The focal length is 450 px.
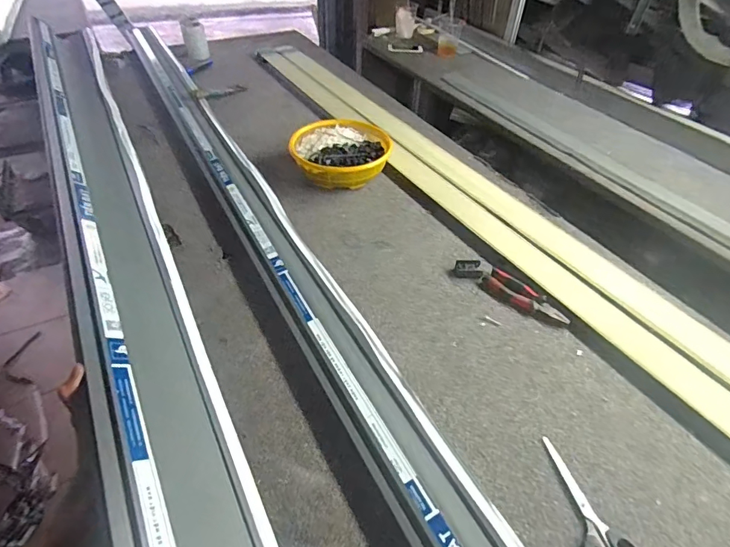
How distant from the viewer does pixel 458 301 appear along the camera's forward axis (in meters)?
0.793

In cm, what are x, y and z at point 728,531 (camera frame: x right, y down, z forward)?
(44.2, 31.3, 52.9)

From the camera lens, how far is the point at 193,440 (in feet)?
1.567

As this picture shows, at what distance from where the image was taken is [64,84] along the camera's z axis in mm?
1205

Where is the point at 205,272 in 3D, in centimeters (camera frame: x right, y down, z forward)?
(-30.0, -0.2, 84.3)

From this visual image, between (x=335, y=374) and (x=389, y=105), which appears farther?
(x=389, y=105)

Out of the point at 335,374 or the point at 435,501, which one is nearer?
the point at 435,501

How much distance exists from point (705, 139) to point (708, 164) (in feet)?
0.269

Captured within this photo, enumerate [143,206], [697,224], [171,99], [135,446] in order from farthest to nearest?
[171,99] > [697,224] > [143,206] > [135,446]

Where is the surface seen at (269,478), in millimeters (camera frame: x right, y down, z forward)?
(-120, 260, 564)

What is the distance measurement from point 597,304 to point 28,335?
2.387 metres

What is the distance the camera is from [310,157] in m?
1.047

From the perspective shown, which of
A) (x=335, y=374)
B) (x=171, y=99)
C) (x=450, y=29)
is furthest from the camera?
(x=450, y=29)

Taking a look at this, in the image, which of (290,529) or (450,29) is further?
(450,29)

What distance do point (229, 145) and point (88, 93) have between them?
1.359 feet

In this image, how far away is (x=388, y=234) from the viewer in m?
0.923

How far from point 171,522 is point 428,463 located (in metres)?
0.297

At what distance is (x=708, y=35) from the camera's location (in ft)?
4.255

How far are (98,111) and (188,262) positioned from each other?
56.5 cm

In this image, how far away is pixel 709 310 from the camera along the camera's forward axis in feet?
4.651

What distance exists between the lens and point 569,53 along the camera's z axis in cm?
170.4

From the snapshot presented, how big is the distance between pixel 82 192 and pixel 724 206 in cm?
179.8

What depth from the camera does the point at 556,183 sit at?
5.948ft
